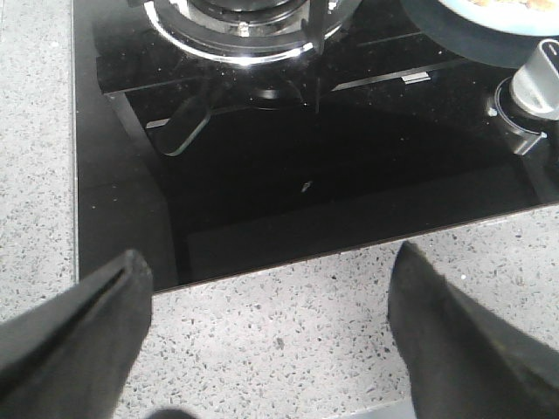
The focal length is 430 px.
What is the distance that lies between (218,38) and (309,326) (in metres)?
0.212

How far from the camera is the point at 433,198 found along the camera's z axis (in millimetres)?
272

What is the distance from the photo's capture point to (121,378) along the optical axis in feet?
0.313

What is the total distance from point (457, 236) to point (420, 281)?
0.600ft

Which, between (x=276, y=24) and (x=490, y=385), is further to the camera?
(x=276, y=24)

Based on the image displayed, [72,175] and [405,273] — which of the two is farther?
[72,175]

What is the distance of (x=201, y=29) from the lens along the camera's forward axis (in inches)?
12.67

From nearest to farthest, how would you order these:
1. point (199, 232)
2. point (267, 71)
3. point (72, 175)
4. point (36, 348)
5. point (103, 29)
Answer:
1. point (36, 348)
2. point (199, 232)
3. point (72, 175)
4. point (267, 71)
5. point (103, 29)

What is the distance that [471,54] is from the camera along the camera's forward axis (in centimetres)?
32.3

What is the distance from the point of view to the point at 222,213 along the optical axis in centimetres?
27.2

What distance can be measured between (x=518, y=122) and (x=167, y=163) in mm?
240

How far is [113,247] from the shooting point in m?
0.265

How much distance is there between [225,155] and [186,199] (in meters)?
0.040

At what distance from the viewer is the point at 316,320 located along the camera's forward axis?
24.5 centimetres

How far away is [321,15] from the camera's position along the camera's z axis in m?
0.292

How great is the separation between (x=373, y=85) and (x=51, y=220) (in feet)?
0.780

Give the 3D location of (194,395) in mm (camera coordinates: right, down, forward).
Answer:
(-46, 109, 229)

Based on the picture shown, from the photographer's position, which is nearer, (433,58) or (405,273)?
(405,273)

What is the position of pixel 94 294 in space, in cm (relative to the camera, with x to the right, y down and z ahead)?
(-3.6, 2.0, 8.4)

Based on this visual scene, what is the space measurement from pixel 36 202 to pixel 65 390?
0.245m

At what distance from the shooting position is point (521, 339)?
0.243ft

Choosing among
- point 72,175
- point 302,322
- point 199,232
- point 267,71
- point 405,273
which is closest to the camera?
point 405,273

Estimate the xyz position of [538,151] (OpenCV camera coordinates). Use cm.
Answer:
(17.0, -2.6, 28.5)
